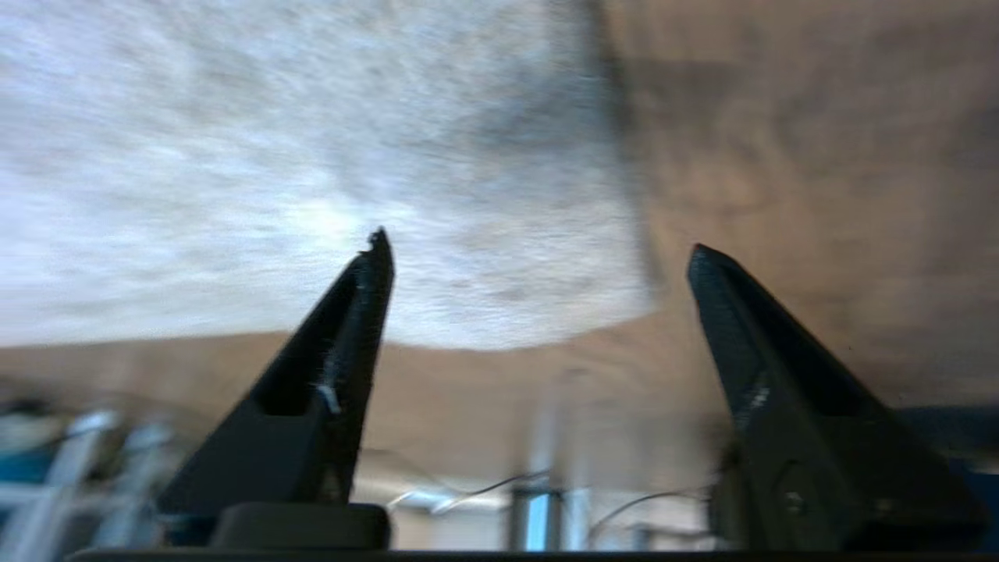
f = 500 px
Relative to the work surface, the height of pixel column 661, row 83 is zero centimetres.
